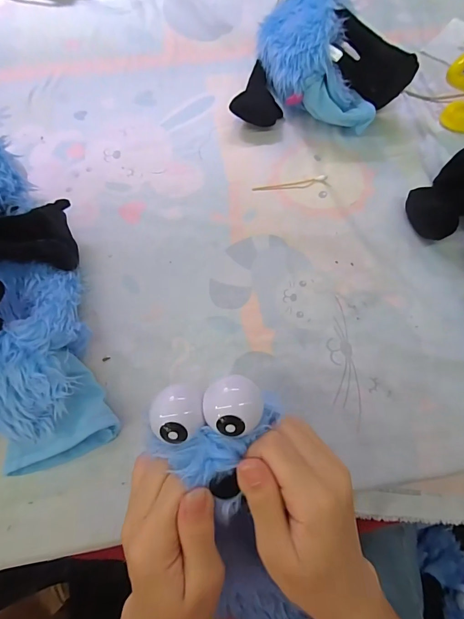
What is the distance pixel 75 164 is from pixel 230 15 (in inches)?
15.59

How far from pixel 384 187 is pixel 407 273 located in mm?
127

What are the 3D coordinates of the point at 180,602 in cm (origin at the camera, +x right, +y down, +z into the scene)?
(-2.7, 15.4, 18.4)

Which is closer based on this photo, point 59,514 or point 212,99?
point 59,514

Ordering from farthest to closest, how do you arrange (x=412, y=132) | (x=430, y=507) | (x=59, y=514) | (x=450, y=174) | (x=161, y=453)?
(x=412, y=132) → (x=450, y=174) → (x=430, y=507) → (x=59, y=514) → (x=161, y=453)

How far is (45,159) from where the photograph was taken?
46.4cm

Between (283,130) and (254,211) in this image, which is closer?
(254,211)

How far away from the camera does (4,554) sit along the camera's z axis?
279 mm

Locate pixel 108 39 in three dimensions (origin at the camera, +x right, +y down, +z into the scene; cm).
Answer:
(-20.4, -44.7, 58.1)

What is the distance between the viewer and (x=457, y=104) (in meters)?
0.48

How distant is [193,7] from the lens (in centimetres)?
61.7

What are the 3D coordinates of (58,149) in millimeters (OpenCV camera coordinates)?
(-234, -217, 475)

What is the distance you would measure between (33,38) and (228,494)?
29.71 inches

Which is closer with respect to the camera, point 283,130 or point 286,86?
point 286,86

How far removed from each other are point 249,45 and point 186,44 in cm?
10.3

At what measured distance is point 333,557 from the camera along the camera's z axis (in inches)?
7.11

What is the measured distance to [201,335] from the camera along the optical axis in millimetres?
357

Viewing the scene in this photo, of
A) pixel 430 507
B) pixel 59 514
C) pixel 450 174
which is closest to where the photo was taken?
pixel 59 514

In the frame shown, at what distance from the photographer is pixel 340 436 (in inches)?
12.27

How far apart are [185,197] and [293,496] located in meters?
0.36

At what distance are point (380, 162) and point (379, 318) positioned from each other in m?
0.23

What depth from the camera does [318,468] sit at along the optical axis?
194 millimetres

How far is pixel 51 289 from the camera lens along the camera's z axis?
31.2 cm
